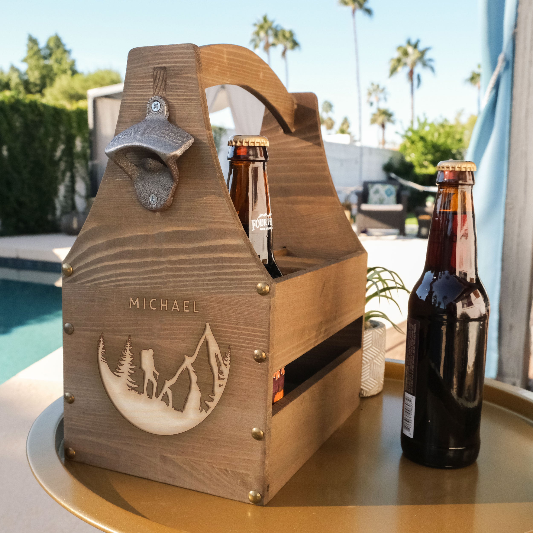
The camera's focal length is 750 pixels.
**depth of the wooden beer caddy at column 213, row 297
I need it in centimetres. Roughly is fine.**
55 cm

**The gold bottle cap at column 456, row 165 is how far from the camera? I need it in centimetres. Roughly is fine.**
59 cm

**Depth of point column 187, row 90 from the viewer? I need it in centimetres. Roughly is fine.**
55 cm

**Distance of point column 166, row 366 from the lens? I need it in centimetres. Roughly is fine.**
57 cm

